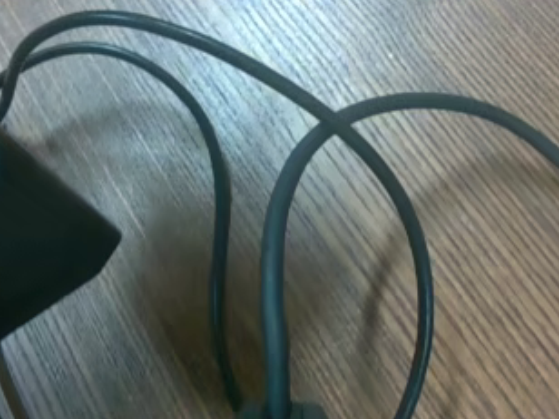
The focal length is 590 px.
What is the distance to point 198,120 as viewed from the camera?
0.19 metres

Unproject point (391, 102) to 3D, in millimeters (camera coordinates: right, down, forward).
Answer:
(34, -33, 180)

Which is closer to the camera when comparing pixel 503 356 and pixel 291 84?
pixel 503 356

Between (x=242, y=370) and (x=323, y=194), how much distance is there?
5.6cm

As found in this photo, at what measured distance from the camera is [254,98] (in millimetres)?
188

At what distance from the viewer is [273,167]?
0.592ft

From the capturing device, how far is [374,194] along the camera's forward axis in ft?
0.57

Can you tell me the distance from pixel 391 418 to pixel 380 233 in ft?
0.17

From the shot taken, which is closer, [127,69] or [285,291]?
[285,291]

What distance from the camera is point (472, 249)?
0.538ft

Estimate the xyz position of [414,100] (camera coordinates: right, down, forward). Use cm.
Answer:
(4.1, -3.3, 17.9)

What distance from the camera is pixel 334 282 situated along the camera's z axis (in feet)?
0.55

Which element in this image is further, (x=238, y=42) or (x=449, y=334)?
(x=238, y=42)

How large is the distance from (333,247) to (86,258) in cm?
7.1

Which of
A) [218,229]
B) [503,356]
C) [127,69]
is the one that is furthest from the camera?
[127,69]

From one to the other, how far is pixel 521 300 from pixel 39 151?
0.511 feet

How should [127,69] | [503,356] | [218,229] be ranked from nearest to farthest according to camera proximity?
[503,356]
[218,229]
[127,69]

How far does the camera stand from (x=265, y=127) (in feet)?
0.60

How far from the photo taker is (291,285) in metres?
0.17

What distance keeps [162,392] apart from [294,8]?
0.421ft

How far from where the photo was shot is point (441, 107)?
0.583 ft

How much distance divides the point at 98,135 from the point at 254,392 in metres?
0.10

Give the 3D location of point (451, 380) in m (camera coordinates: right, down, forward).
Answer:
(0.046, 0.045, 0.155)
